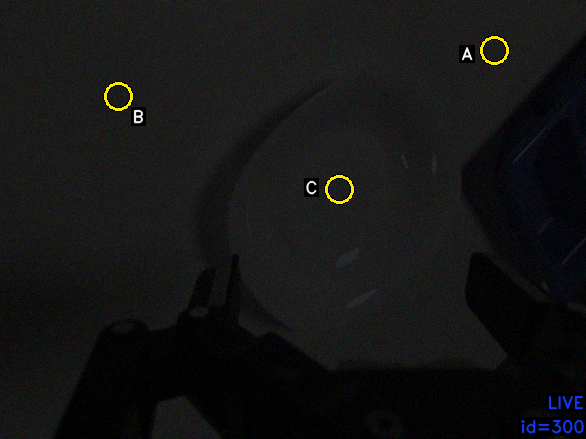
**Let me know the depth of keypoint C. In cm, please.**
37.0

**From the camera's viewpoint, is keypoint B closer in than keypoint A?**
yes

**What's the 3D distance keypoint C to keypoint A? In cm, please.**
19.3

